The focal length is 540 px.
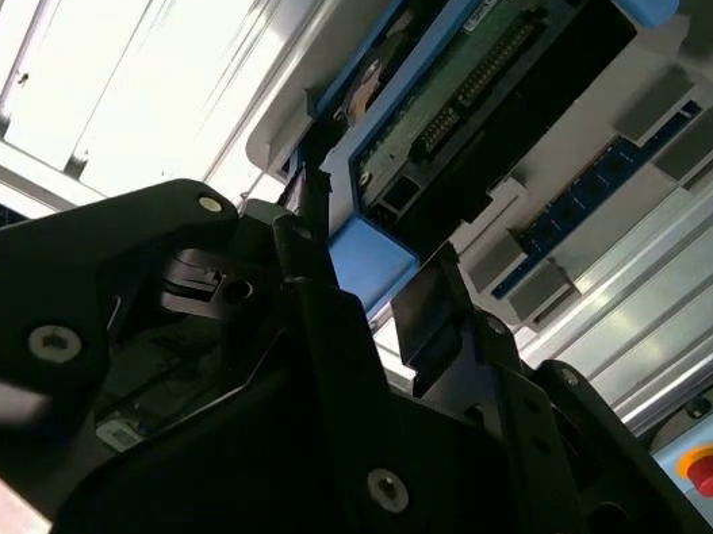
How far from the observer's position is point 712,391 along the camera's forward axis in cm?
39.3

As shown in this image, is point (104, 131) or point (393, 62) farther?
point (104, 131)

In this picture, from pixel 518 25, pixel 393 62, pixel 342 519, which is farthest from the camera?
pixel 393 62

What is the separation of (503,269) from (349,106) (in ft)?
0.46

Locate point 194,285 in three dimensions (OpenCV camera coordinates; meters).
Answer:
(-0.032, 0.004, 0.104)

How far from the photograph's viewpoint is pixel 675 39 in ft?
0.46

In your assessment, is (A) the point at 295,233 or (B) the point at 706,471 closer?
(A) the point at 295,233

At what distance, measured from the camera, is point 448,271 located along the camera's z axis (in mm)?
140

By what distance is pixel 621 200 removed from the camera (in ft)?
1.01

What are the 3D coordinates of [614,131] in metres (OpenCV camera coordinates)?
(0.135, -0.071, 0.283)

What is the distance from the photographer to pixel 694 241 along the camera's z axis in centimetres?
33.7

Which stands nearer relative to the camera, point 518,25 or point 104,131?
point 518,25

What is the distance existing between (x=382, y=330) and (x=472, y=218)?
0.23m

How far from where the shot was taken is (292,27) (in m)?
0.25

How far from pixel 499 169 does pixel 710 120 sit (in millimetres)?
214

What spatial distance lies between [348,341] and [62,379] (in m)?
0.04

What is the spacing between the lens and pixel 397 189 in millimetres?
128

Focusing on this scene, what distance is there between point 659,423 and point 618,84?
0.903 feet

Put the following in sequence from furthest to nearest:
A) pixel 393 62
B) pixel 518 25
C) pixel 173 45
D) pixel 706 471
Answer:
pixel 706 471 > pixel 173 45 > pixel 393 62 > pixel 518 25

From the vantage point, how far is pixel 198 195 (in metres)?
0.11

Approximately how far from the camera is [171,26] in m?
0.24

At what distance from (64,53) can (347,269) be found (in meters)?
0.20

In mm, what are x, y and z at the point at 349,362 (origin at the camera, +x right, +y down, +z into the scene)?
(-1, 15, 83)
